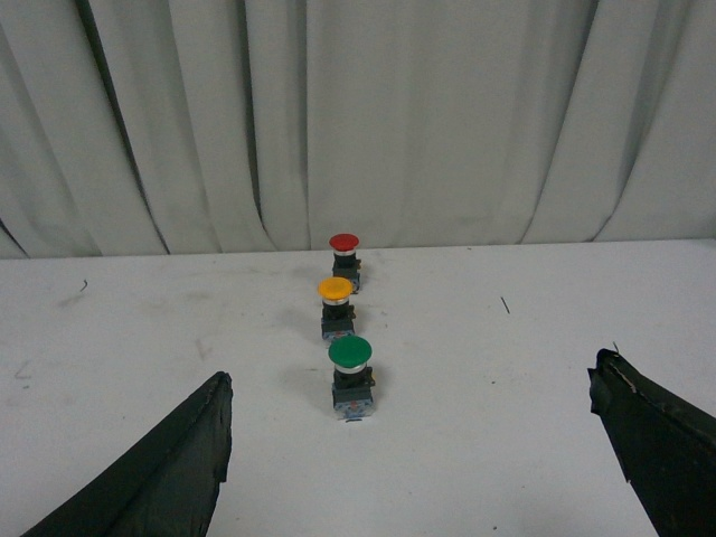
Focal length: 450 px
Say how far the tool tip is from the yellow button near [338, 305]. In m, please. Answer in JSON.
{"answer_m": 0.387}
